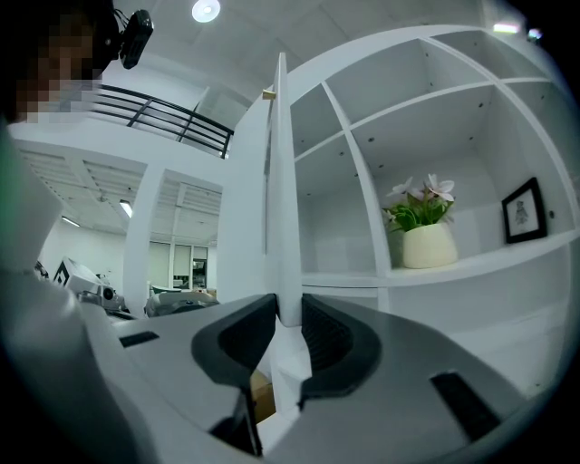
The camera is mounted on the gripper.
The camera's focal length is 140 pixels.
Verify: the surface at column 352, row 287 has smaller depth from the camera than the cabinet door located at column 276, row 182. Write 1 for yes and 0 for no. 0
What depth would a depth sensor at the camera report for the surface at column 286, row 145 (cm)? 12.5 centimetres
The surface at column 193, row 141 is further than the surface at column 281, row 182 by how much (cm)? 156.5 centimetres
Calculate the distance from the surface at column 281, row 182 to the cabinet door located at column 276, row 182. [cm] 0.6 centimetres
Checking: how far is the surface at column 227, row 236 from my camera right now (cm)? 129.7 centimetres
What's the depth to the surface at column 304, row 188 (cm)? 49.8 centimetres
